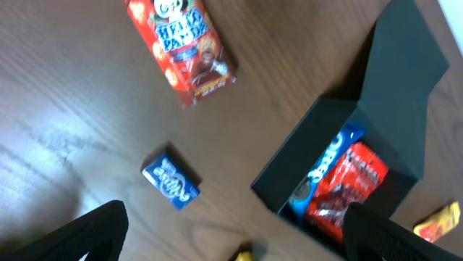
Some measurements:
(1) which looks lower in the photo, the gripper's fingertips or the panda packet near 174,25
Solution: the gripper's fingertips
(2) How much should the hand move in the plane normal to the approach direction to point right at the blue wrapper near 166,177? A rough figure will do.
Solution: left 3 inches, then down 4 inches
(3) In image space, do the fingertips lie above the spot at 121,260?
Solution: yes
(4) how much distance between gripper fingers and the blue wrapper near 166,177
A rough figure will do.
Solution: approx 9 inches
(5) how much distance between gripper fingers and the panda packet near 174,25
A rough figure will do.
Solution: approx 9 inches
